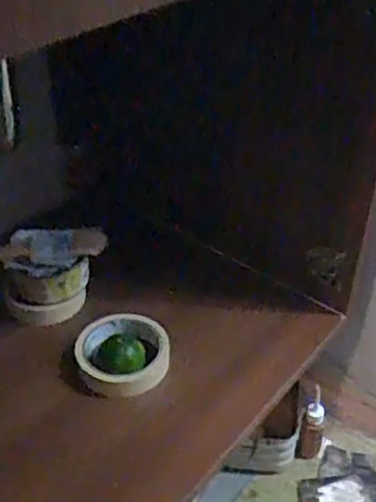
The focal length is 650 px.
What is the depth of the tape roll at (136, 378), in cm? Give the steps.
Edges: (73, 355), (170, 355)
True span ~ 10.0 cm
Apparent span = 170 - 73 = 97 px
Depth = focal length * true span / apparent span = 650 * 10.0 / 97 = 67.0 cm
